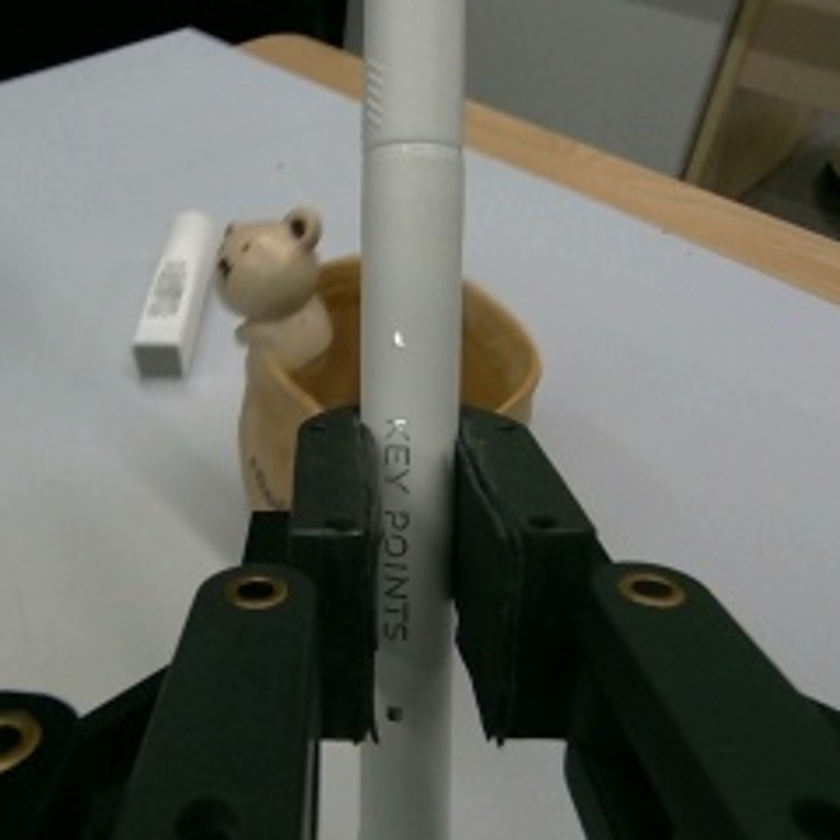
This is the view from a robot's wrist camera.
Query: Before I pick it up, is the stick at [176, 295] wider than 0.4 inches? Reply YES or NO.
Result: YES
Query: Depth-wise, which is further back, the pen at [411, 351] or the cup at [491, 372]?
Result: The cup
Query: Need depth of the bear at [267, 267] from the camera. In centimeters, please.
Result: About 18.0 centimeters
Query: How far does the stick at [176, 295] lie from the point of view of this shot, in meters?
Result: About 0.304 meters
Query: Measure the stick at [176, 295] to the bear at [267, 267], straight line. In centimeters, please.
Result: About 13.4 centimeters
